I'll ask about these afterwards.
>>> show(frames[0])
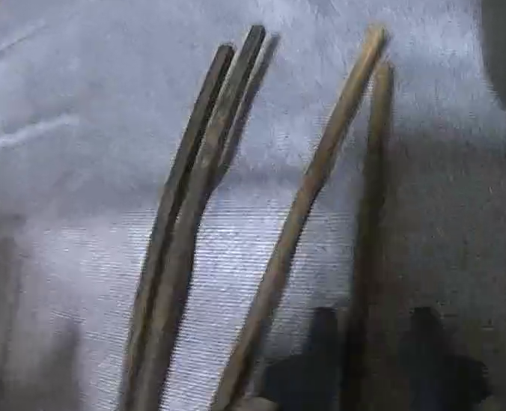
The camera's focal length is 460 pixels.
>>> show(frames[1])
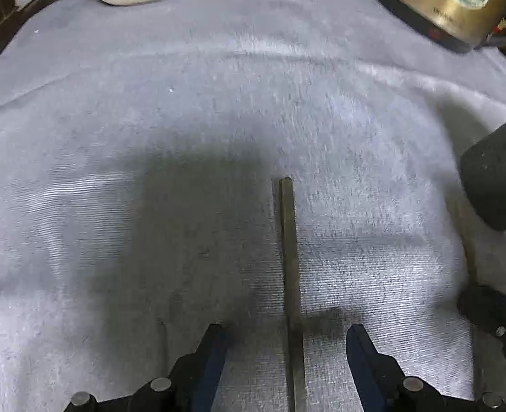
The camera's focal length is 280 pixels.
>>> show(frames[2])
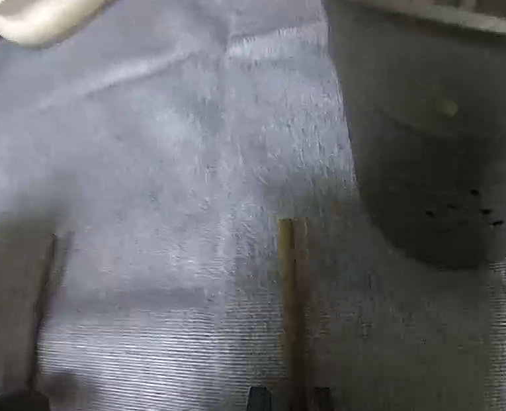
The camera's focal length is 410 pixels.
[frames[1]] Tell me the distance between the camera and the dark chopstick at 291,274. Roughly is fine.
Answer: Depth: 13 centimetres.
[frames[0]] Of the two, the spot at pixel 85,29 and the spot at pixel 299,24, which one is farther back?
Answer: The spot at pixel 85,29 is the more distant one.
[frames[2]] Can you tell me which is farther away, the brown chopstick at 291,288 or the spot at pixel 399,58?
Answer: Looks like the brown chopstick at 291,288.
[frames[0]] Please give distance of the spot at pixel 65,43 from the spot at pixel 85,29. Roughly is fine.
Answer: Straight line: 2 centimetres.
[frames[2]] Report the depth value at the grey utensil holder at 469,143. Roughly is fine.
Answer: It's 8 centimetres away.
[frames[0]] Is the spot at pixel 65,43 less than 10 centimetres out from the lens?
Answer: no
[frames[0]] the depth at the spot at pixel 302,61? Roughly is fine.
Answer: The camera is 18 centimetres from the spot at pixel 302,61.
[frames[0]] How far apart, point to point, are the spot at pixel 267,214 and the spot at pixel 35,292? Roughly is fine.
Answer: It comes to 12 centimetres.
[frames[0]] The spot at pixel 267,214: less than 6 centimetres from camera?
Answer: no
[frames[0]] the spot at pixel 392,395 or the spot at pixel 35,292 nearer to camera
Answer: the spot at pixel 392,395
